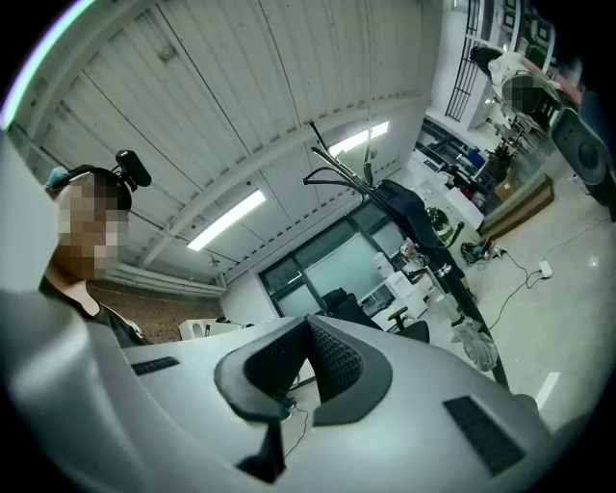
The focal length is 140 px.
pixel (x=238, y=223) depth value: 2.28 meters
more distant: pixel (x=239, y=274) or pixel (x=192, y=292): pixel (x=239, y=274)
nearer item, pixel (x=182, y=173) vs pixel (x=389, y=171): pixel (x=182, y=173)
more distant of pixel (x=226, y=234) / pixel (x=268, y=134): pixel (x=226, y=234)
Euclidean distance pixel (x=182, y=173) to pixel (x=226, y=234): 1.25 meters
